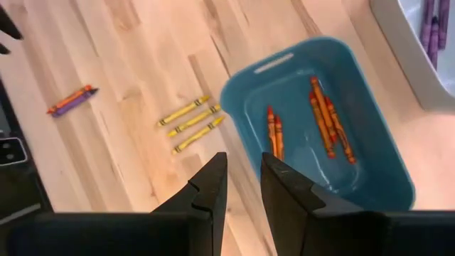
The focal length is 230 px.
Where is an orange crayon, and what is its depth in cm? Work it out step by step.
Pixel: (316, 110)
Edge pixels: (310, 93), (332, 157)
Apparent size = √((332 - 310)² + (157 - 93)²) = 68 px
Physical size ≈ 8.8 cm
Depth = focal length × physical size / apparent size = 230 × 8.8 / 68 = 29.8 cm
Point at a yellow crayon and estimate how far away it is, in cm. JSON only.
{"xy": [196, 103], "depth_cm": 33.6}
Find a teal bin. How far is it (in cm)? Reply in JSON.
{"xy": [372, 182], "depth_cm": 27.4}
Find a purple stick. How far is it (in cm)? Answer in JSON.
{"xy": [444, 15], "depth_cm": 27.3}
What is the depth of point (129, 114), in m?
0.359
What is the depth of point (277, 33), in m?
0.317
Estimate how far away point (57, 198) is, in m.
0.387
